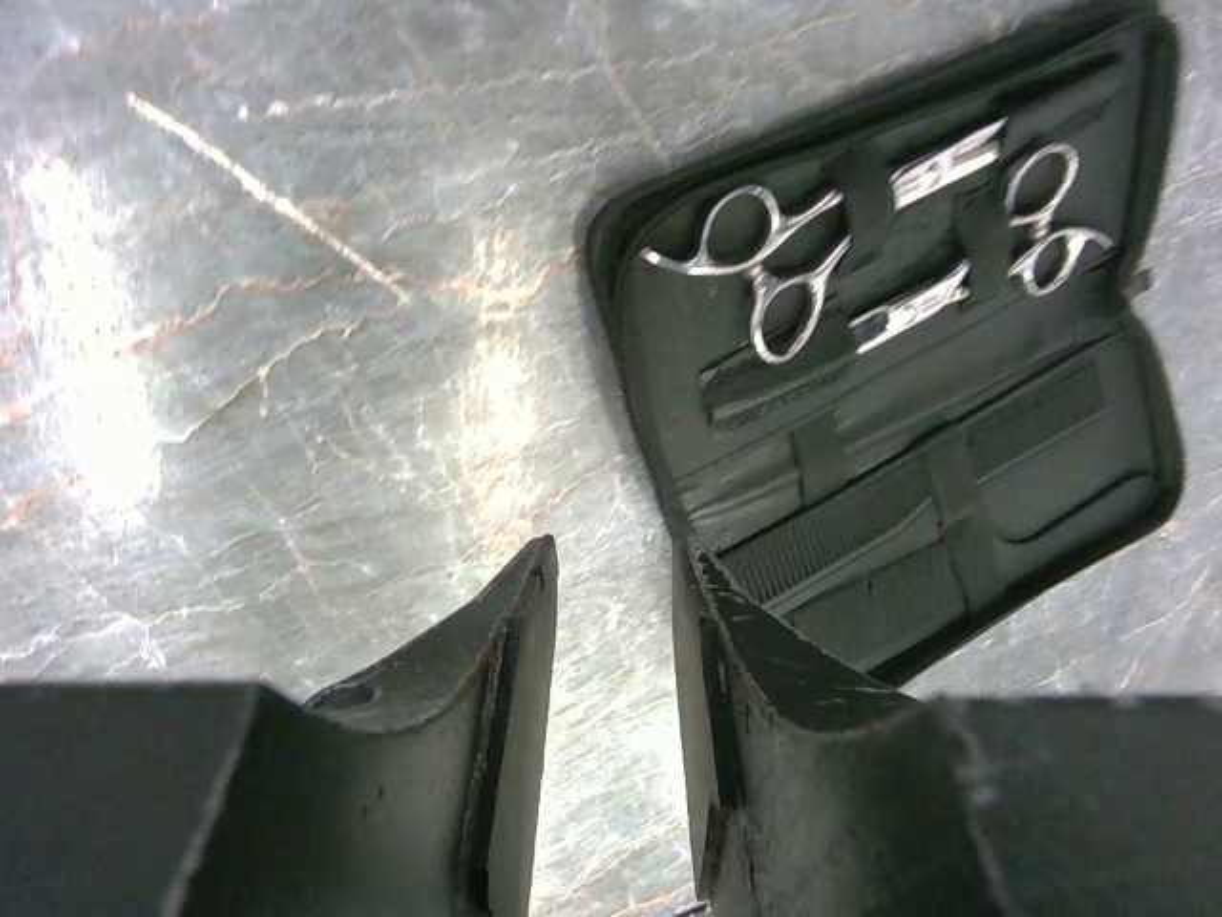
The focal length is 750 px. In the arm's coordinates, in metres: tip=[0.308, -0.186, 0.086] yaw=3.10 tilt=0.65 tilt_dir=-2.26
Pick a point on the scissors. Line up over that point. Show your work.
Scissors: at (978, 148)
Going straight down, the gripper lands at: (504, 435)
Error right in the image ≈ 0.154 m
Error up in the image ≈ 0.077 m
Image right, in the arm's axes = (cos(yaw), sin(yaw)) = (cos(3.10), sin(3.10)) = (-0.999, 0.042)
Image up, in the arm's axes = (-sin(yaw), cos(yaw)) = (-0.042, -0.999)
Move = error right × image right + error up × image up = 0.154 × (-0.999, 0.042) + 0.077 × (-0.042, -0.999) = (-0.157, -0.070) m
Target = tip + move = (0.308, -0.186) + (-0.157, -0.070) = (0.151, -0.256) m
Length of the move = √((-0.157)² + (-0.070)²) = 0.172 m
Lined up before the move (within 0.02 m)? 0.172 ≥ 0.02, so no
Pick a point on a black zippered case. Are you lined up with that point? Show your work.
Black zippered case: at (898, 491)
Going straight down, the gripper lands at: (504, 435)
Error right in the image ≈ 0.145 m
Error up in the image ≈ -0.040 m
Image right, in the arm's axes = (cos(yaw), sin(yaw)) = (cos(3.10), sin(3.10)) = (-0.999, 0.042)
Image up, in the arm's axes = (-sin(yaw), cos(yaw)) = (-0.042, -0.999)
Move = error right × image right + error up × image up = 0.145 × (-0.999, 0.042) + (-0.040) × (-0.042, -0.999) = (-0.143, 0.046) m
Target = tip + move = (0.308, -0.186) + (-0.143, 0.046) = (0.165, -0.140) m
Length of the move = √((-0.143)² + 0.046²) = 0.150 m
Lined up (within 0.02 m)? 0.150 ≥ 0.02, so no
